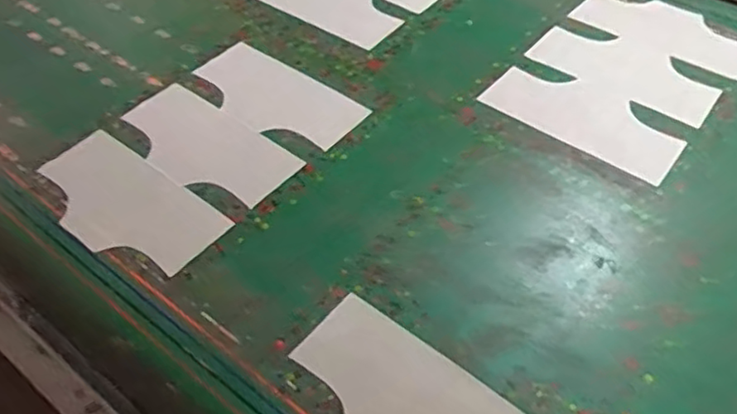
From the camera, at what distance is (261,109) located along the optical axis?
3.380ft

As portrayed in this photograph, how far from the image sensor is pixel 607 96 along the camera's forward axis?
1030 millimetres

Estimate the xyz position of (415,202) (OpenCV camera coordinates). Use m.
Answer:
(0.067, -0.006, 0.903)

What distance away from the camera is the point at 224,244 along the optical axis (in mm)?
856

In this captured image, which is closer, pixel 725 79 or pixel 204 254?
pixel 204 254

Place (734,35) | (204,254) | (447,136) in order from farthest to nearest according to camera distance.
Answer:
(734,35) > (447,136) > (204,254)

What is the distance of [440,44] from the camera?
3.696 feet

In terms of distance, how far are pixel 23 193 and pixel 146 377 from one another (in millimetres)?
376

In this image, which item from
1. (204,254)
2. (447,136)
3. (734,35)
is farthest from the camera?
(734,35)

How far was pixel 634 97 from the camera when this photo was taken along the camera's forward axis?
101.9 cm

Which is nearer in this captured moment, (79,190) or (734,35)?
(79,190)

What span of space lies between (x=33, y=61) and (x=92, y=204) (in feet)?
1.275

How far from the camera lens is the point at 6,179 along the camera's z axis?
0.943 meters

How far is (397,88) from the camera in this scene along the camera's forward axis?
1048 millimetres

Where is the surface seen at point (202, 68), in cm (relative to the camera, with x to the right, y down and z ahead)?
(-28.6, -23.9, 109.4)

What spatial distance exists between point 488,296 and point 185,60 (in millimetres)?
690

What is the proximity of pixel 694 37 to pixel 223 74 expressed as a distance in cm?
82.7

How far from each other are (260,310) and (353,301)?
4.60 inches

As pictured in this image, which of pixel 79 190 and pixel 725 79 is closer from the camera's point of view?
pixel 79 190

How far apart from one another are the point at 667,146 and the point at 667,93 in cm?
12.1

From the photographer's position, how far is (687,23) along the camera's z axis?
1.139 metres

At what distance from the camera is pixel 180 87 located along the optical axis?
3.490 feet

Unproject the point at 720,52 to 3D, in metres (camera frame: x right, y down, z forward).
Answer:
(0.602, -0.265, 1.087)
